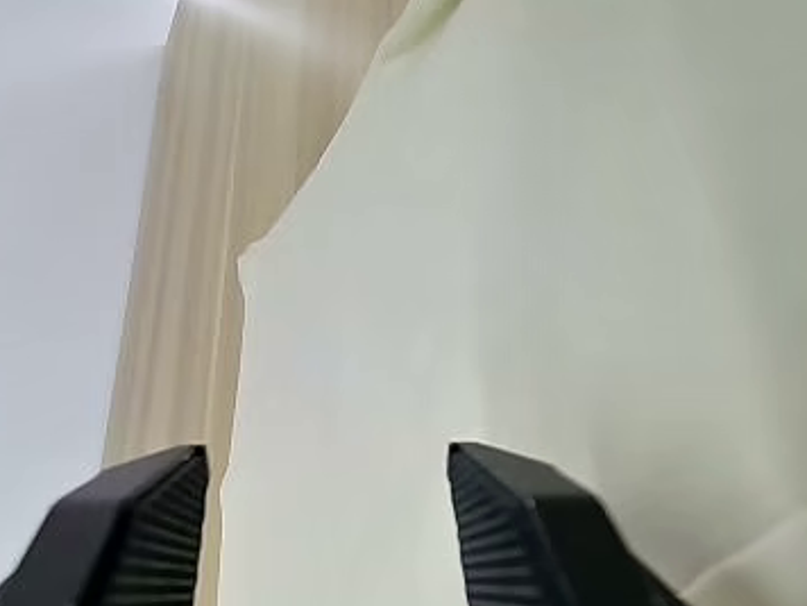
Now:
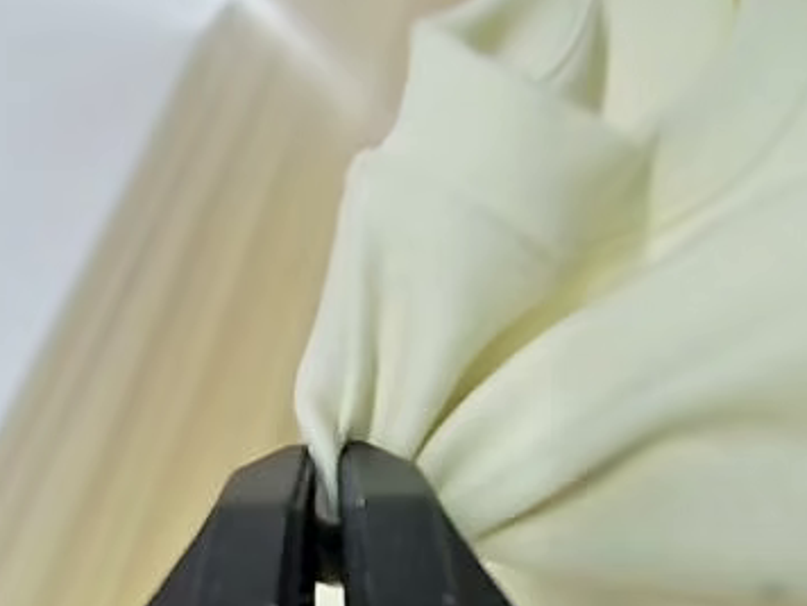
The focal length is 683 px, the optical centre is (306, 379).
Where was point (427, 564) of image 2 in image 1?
on the gripper
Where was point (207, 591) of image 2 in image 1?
on the gripper
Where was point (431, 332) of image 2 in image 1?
moved
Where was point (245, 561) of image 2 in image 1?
on the gripper
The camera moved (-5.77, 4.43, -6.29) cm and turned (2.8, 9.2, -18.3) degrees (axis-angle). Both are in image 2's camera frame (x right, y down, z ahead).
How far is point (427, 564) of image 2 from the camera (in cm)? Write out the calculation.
In image 1: it moves with the camera, so can't triangulate
Depth by eye ≈ 6.7 cm
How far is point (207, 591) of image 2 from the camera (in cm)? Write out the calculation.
In image 1: it moves with the camera, so can't triangulate
Depth by eye ≈ 6.7 cm
